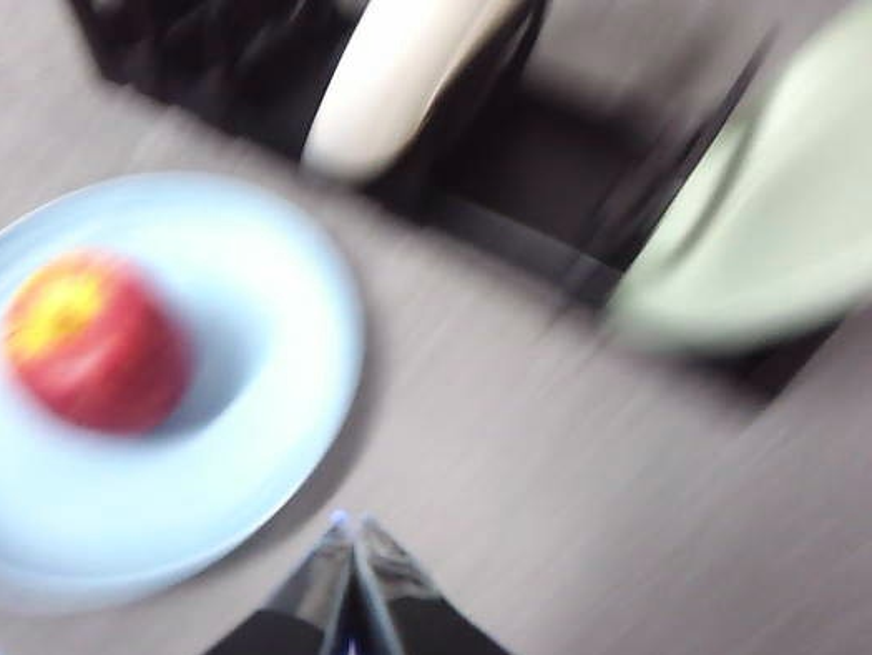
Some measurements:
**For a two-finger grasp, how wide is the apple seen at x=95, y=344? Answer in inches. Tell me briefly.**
The width of the apple seen at x=95, y=344 is 2.3 in.

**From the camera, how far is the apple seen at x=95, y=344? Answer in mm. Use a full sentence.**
The apple seen at x=95, y=344 appears at a camera distance of 272 mm.

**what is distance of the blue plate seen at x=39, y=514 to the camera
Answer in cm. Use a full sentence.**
Seen from the camera, the blue plate seen at x=39, y=514 lies at a depth of 31.0 cm.

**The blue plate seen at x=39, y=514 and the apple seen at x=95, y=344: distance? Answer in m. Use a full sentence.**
distance from the blue plate seen at x=39, y=514 to the apple seen at x=95, y=344 is roughly 0.085 m

